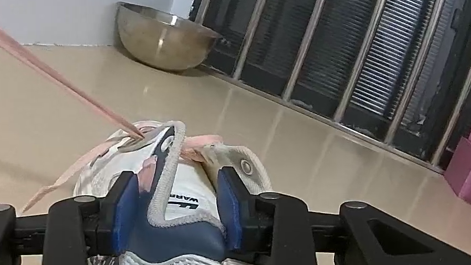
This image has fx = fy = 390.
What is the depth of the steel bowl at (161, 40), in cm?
80.1
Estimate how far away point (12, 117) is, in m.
0.37
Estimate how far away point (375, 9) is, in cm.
76.0
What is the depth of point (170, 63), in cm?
78.6
